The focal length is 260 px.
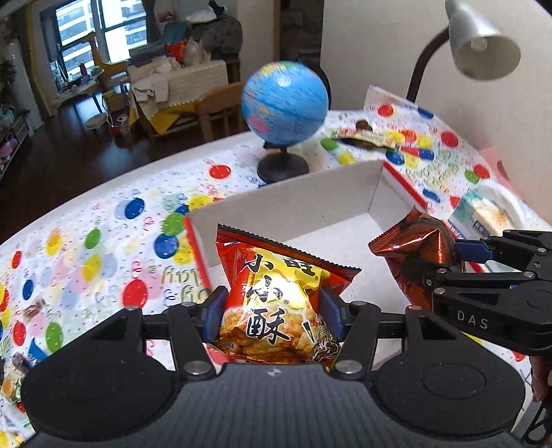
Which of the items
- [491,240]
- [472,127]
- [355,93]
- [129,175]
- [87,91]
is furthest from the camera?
[87,91]

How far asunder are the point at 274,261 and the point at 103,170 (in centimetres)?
215.1

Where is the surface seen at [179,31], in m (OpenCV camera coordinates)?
(-1.099, -2.331, 2.218)

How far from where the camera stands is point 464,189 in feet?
1.426

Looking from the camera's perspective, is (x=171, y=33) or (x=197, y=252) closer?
(x=197, y=252)

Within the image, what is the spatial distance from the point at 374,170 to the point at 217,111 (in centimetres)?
64.2

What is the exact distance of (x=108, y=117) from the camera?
2.161 meters

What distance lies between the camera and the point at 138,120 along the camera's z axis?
1638 mm

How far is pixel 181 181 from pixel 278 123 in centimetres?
22.6

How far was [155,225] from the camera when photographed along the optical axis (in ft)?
1.294

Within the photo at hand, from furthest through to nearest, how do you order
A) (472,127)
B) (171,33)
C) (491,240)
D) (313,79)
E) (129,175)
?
(171,33) → (472,127) → (129,175) → (313,79) → (491,240)

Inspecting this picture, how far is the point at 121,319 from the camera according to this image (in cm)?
8.1

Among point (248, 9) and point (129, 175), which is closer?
point (129, 175)

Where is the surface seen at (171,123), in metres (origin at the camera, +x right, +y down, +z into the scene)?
(-0.780, -0.812, 1.753)

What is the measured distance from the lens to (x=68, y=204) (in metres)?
0.433

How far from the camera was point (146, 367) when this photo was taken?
5.4cm

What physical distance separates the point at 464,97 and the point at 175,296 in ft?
2.764

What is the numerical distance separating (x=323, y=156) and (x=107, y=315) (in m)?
0.465

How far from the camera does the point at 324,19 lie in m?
0.811

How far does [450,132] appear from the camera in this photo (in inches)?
18.69

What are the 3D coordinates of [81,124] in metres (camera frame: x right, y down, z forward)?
(-2.390, -1.309, 2.359)

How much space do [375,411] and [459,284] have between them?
0.374 feet

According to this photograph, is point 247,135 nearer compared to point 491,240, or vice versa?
point 491,240
